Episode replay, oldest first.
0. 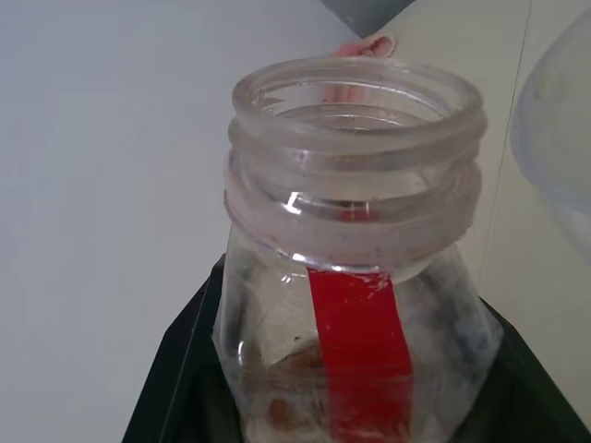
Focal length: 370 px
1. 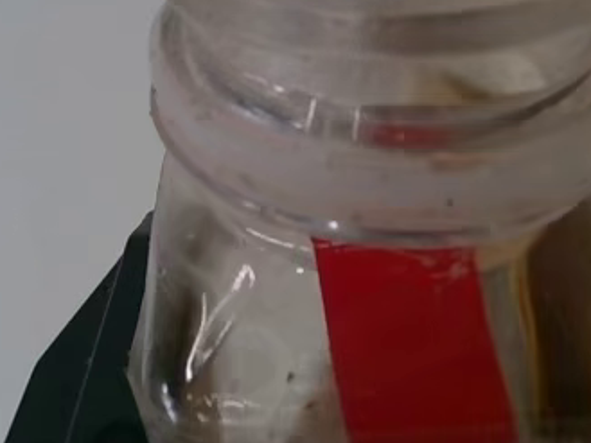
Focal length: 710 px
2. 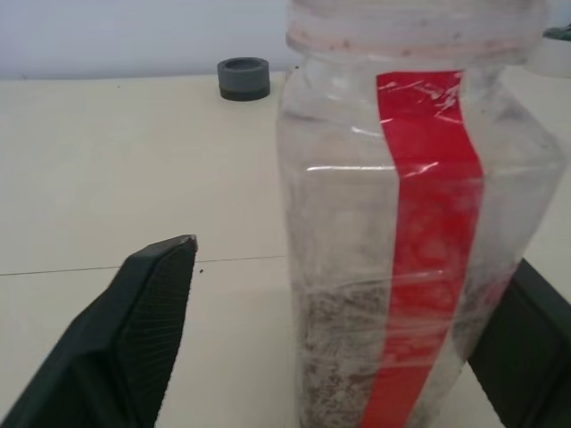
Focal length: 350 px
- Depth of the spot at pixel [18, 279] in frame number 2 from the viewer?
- The camera is 206 mm from the spot at pixel [18, 279] in frame number 2.
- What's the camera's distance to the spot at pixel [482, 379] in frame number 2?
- About 76 mm.
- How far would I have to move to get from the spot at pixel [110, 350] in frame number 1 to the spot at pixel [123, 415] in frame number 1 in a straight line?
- They're about 8 mm apart.
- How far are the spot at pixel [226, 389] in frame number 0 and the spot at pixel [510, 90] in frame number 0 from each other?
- Approximately 368 mm.
